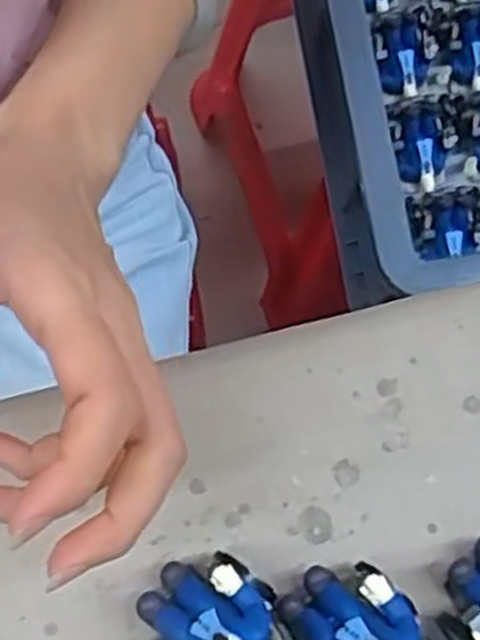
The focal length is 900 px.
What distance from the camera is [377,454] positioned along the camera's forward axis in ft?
1.170

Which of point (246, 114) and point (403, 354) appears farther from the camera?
point (246, 114)

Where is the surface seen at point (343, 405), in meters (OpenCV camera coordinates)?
(0.041, 0.034, 0.359)

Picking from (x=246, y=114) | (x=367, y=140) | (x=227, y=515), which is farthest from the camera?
(x=246, y=114)

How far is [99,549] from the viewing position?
243 mm

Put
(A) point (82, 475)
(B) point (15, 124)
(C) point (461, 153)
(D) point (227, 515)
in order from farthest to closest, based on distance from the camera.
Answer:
1. (C) point (461, 153)
2. (D) point (227, 515)
3. (B) point (15, 124)
4. (A) point (82, 475)

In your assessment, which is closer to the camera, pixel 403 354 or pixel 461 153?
pixel 403 354

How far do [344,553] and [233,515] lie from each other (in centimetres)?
4.5

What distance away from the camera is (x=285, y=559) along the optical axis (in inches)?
13.59

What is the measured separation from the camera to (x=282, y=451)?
353 mm

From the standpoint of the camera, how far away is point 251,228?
1073 millimetres

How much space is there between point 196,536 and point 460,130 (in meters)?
0.386

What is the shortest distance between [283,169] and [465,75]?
38.0 cm

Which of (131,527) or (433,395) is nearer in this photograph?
(131,527)

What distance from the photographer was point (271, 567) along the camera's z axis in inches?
13.55

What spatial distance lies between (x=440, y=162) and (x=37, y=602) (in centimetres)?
42.4

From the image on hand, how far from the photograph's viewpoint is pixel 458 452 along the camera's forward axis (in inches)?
14.17

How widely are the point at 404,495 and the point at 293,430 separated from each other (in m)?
0.050

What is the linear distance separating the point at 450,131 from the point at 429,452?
1.071ft

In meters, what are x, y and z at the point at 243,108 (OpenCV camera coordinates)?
(0.003, -0.246, 1.067)

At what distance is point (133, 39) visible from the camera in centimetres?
33.1

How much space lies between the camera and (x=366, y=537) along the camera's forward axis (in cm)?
34.8

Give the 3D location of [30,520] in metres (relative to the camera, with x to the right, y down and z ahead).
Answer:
(-0.054, 0.051, 0.225)
